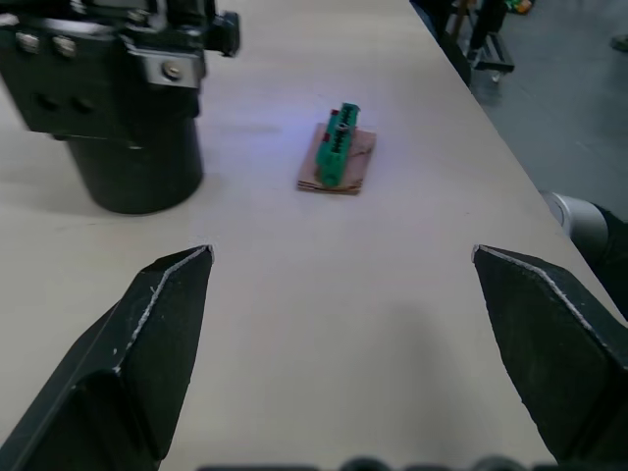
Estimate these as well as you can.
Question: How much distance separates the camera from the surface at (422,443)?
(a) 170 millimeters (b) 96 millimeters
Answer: (b) 96 millimeters

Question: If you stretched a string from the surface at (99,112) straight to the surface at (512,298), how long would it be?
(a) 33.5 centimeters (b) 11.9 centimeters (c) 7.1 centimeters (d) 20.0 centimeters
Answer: (b) 11.9 centimeters

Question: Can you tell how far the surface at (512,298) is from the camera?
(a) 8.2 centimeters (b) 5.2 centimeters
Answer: (a) 8.2 centimeters

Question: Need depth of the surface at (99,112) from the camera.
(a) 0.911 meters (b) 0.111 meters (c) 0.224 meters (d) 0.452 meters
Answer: (b) 0.111 meters

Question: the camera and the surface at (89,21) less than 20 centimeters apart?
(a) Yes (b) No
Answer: (a) Yes

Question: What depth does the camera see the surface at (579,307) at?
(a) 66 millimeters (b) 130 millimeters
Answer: (a) 66 millimeters

